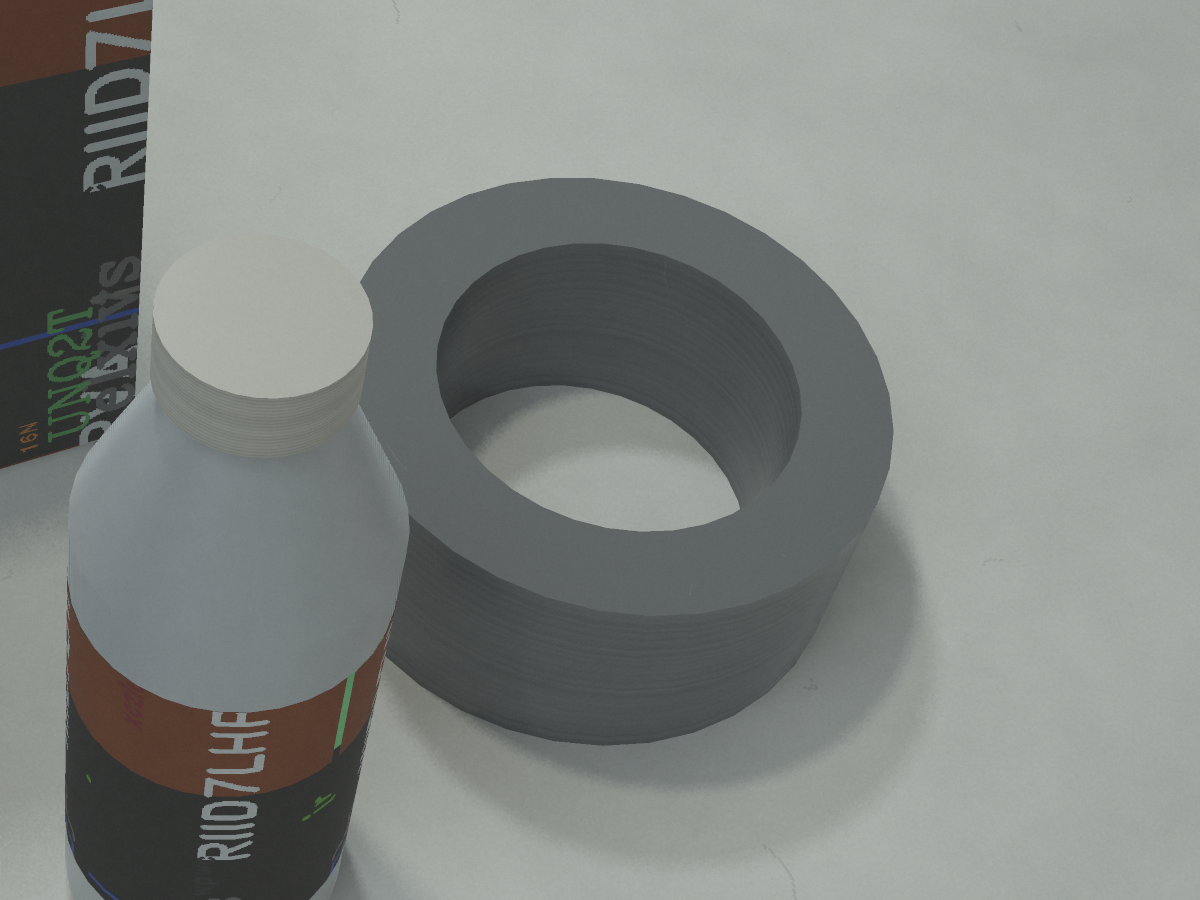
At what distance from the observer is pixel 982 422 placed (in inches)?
20.88

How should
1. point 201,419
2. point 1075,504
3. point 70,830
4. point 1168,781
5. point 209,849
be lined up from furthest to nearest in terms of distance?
point 1075,504
point 1168,781
point 70,830
point 209,849
point 201,419

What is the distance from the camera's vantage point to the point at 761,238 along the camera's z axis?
1.593 ft

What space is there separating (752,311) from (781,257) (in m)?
0.018

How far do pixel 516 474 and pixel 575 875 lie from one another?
0.323 ft

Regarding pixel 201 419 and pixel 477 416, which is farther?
pixel 477 416

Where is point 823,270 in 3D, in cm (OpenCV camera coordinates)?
(5.6, -4.5, 55.2)

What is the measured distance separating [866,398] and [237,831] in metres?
0.167

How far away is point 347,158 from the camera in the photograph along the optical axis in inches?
21.42

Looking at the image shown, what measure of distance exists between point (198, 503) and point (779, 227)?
0.273m

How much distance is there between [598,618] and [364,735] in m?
0.061

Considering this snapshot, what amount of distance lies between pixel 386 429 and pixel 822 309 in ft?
0.336

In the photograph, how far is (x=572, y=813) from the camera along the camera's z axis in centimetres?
44.3

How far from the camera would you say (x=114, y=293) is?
0.442 m

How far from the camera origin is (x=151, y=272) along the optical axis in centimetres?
50.9

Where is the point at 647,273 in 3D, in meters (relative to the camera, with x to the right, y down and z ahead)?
(0.010, -0.038, 0.482)

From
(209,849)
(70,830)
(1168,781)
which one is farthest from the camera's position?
(1168,781)

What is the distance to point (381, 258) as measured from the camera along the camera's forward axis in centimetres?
46.0

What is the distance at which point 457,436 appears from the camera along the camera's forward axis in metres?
0.435

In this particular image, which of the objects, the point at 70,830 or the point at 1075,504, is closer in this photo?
the point at 70,830

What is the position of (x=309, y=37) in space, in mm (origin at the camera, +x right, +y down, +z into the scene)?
(-74, -106, 568)

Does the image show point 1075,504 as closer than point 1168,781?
No

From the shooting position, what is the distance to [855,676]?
0.477m
